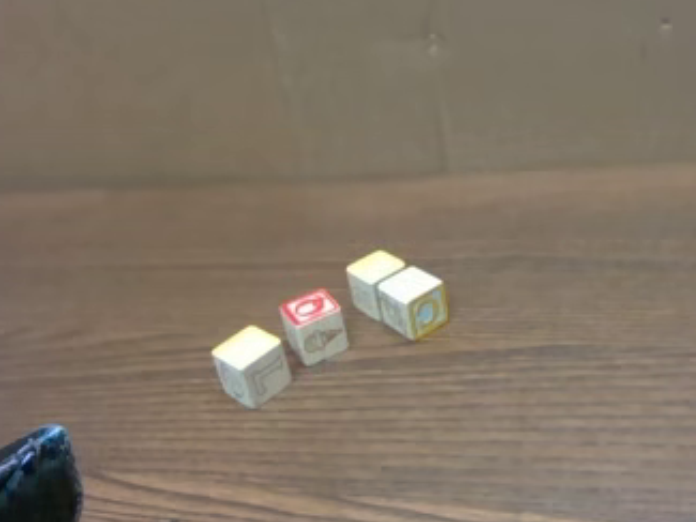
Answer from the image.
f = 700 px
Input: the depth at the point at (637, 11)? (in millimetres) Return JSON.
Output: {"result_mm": 521}
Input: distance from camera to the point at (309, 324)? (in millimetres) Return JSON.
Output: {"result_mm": 420}
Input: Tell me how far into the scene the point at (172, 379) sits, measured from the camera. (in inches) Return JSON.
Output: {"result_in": 17.7}
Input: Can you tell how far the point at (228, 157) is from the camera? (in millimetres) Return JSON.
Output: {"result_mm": 721}
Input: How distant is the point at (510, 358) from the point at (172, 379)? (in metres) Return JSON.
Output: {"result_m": 0.209}
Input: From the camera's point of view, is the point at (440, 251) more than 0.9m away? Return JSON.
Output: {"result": false}
